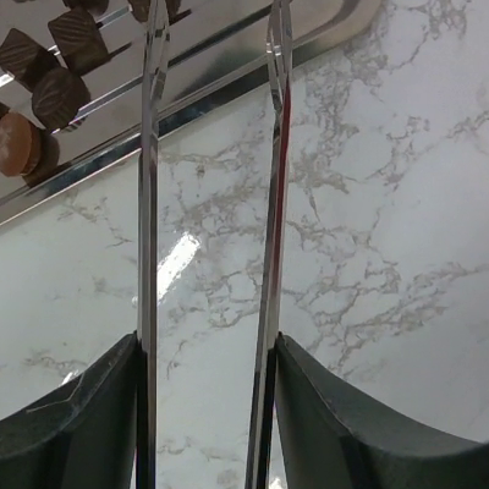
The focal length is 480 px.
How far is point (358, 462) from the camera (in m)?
0.063
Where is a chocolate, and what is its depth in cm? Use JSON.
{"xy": [75, 32], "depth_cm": 27.5}
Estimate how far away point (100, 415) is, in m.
0.092
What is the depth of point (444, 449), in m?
0.062
